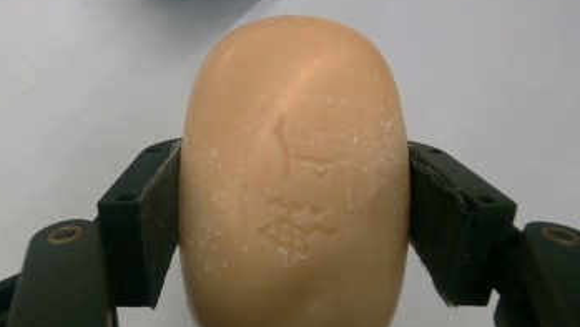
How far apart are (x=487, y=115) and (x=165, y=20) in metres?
0.192

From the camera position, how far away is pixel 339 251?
0.266 feet

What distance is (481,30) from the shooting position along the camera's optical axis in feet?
0.727

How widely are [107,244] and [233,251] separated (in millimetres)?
26

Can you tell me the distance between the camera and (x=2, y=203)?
0.576ft

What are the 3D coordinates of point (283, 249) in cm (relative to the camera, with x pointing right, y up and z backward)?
(-0.2, -1.9, -7.9)

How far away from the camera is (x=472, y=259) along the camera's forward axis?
0.077 m

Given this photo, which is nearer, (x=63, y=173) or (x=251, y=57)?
(x=251, y=57)

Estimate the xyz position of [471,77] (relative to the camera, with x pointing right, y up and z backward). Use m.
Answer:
(0.103, 0.049, -0.214)

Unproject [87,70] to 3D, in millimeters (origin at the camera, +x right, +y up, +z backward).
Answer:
(-114, 52, -197)

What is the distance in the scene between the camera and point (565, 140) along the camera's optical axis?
0.210 m

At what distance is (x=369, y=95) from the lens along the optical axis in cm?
9.1

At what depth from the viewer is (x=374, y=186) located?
0.281 feet

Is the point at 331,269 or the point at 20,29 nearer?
the point at 331,269

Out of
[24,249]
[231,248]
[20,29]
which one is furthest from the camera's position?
[20,29]

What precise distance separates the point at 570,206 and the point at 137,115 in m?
0.239

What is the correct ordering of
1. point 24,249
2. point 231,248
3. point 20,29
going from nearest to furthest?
point 231,248 → point 24,249 → point 20,29

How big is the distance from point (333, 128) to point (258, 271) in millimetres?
37

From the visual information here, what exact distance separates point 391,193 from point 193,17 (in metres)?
0.172

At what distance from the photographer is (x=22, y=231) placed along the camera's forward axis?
173 mm

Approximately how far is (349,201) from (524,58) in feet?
0.645

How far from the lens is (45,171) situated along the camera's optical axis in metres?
0.182

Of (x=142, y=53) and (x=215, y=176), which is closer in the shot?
(x=215, y=176)
